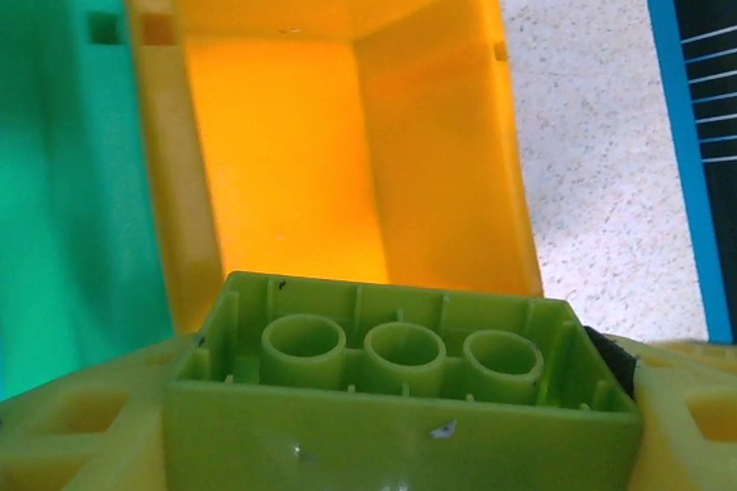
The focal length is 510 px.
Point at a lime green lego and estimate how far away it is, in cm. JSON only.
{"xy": [349, 382], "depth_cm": 8.0}
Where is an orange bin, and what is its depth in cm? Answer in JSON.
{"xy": [323, 61], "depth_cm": 22.0}
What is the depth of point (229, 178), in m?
0.191
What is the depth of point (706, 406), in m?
0.069
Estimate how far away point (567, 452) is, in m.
0.067
